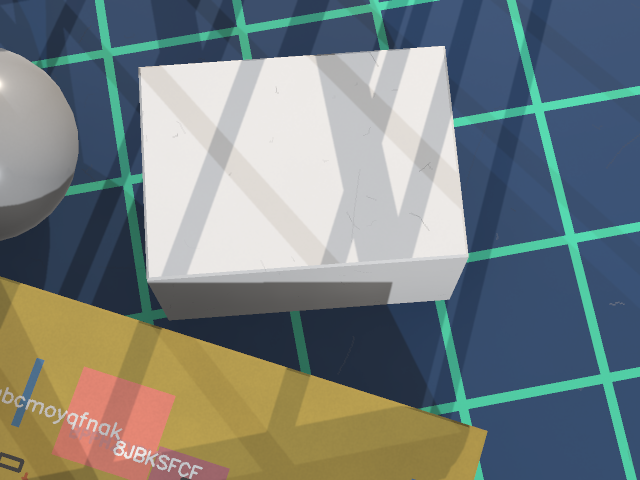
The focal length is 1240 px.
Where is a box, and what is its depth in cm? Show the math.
Position in the image: (300, 183)
Endpoints: (143, 194), (458, 172)
Span in pixels = sqrt((458 - 143)^2 + (194 - 172)^2) = 316 px
Actual span: about 9.9 cm
Distance = focal length * actual span / span in pixels = 1240 * 9.9 / 316 = 38.8 cm
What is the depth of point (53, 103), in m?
0.41
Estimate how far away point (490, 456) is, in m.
0.43
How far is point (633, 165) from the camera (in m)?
0.45
